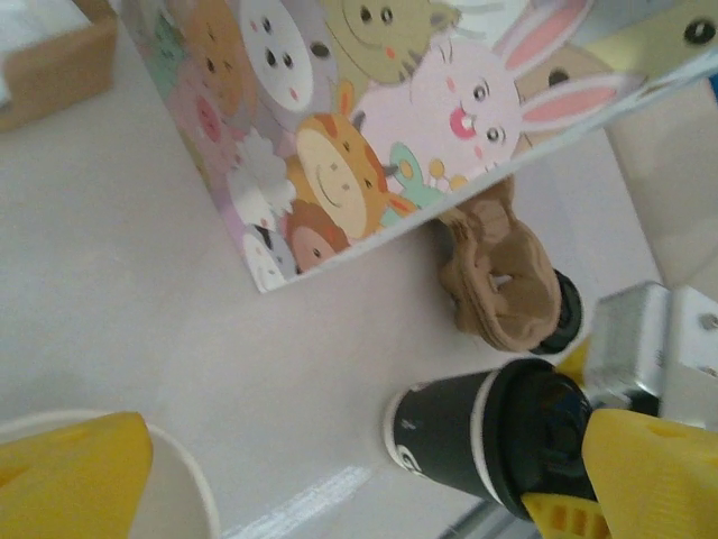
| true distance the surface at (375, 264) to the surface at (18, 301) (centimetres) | 23 |
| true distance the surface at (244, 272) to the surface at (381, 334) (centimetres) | 12 |
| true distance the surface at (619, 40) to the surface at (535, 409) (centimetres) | 18 |
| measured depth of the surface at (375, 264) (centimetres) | 36 |
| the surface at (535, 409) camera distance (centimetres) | 23 |
